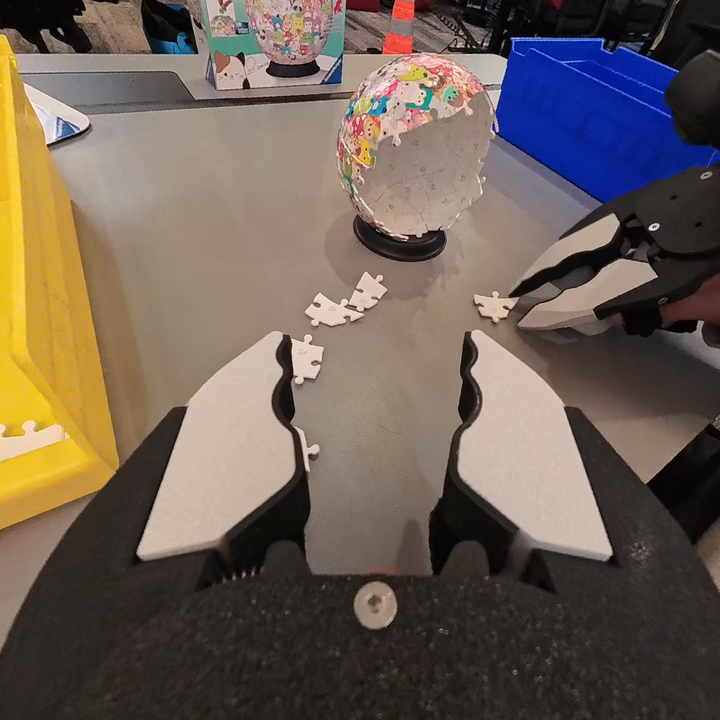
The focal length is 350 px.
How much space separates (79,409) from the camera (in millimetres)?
148

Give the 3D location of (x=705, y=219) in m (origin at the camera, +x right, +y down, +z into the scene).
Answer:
(0.211, -0.086, 0.203)

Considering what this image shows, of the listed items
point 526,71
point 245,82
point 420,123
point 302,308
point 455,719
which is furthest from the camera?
point 245,82

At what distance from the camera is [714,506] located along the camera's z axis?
0.30 meters

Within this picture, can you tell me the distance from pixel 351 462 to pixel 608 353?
0.23m

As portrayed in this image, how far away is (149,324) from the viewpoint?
248mm

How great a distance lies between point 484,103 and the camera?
248 mm

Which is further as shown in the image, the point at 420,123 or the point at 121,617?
the point at 420,123

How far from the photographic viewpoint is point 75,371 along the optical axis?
15.9 cm

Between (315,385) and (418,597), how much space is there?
18.8 centimetres

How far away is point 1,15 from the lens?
1133 millimetres

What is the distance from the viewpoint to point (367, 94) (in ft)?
0.80

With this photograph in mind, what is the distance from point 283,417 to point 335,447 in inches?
4.60

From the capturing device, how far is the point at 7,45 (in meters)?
0.24

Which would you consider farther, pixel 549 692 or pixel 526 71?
pixel 526 71

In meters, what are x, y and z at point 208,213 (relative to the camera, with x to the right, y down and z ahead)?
(-0.136, -0.132, 0.327)

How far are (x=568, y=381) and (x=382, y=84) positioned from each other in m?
0.25

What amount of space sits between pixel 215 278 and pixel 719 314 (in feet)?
1.20

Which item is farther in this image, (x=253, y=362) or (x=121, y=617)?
(x=253, y=362)

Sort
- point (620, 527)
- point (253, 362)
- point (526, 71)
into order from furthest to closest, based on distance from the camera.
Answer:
1. point (526, 71)
2. point (253, 362)
3. point (620, 527)

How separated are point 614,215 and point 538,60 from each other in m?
0.31

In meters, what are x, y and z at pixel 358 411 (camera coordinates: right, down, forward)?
(-0.001, 0.033, 0.226)

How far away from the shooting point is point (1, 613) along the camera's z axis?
155 mm
